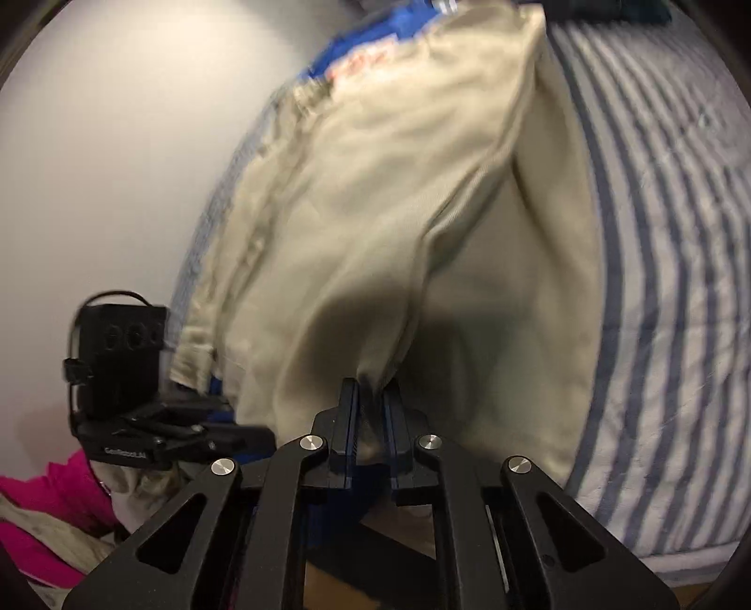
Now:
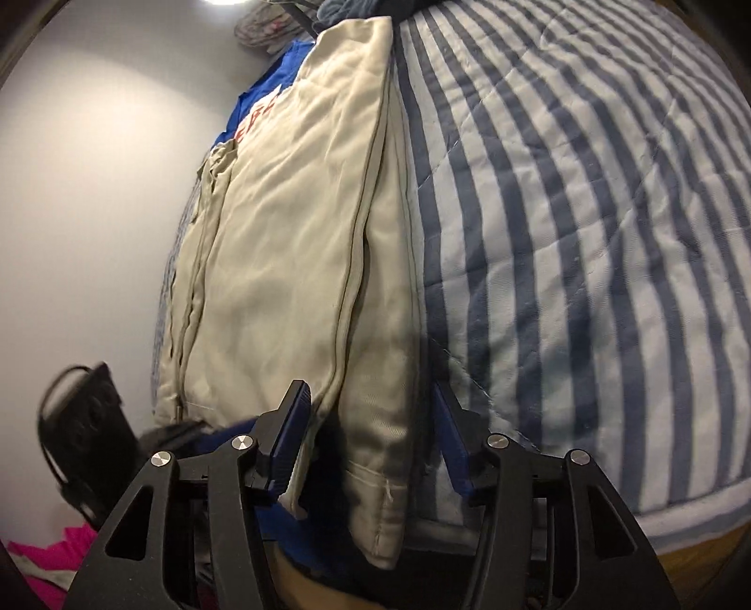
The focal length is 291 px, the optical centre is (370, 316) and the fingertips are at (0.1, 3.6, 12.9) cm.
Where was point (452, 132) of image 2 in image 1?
[632, 177]
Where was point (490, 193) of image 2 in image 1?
[667, 260]
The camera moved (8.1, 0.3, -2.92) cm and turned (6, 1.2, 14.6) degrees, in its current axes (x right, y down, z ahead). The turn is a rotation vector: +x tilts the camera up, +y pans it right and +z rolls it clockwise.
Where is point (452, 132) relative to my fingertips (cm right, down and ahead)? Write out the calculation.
Same point in image 1: (632, 177)
Lens distortion: too large to triangulate
Depth by eye ≈ 14.4 cm
Right of the camera ≈ 4.9 cm
Down from the camera ≈ -11.1 cm
From the fingertips = (right, down, depth) - fingertips = (4.9, -11.1, 14.4) - (0.1, 3.6, 12.9) = (4.8, -14.7, 1.5) cm
Is that point where the fingertips would close? no
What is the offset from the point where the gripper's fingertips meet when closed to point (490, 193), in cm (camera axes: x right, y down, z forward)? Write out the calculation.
Same point in image 1: (667, 260)
Lens distortion: too large to triangulate
Depth by eye ≈ 12.3 cm
Right of the camera ≈ 5.8 cm
Down from the camera ≈ -6.0 cm
From the fingertips = (right, down, depth) - fingertips = (5.8, -6.0, 12.3) - (0.1, 3.6, 12.9) = (5.7, -9.6, -0.6) cm
Is that point where the fingertips would close? no
